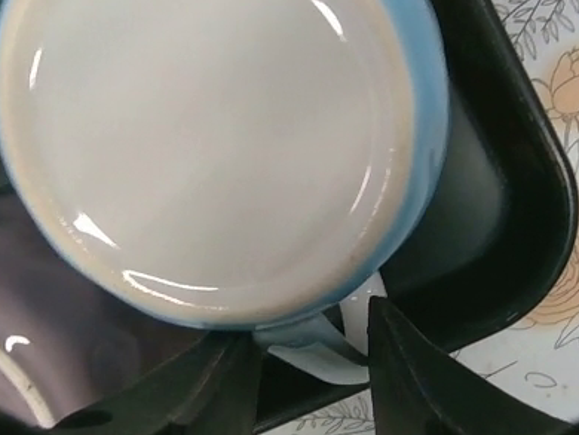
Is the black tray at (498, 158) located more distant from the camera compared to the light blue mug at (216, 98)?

Yes

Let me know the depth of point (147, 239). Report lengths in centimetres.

10 cm

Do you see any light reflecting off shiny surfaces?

Yes, I do.

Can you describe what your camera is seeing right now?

A light blue mug with a pale, glossy inside fills much of the view, with my dark gripper fingers at its handle. It is over a black tray resting on a white surface with a floral pattern. At the lower left there is a dark, shiny, purplish-brown area with a pale curved edge.

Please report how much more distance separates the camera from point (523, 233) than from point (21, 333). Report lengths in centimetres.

5 cm

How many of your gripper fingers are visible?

Two of my gripper fingers are visible.

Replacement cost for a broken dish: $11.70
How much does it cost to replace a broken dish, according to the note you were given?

Replacing a broken dish costs $11.70.

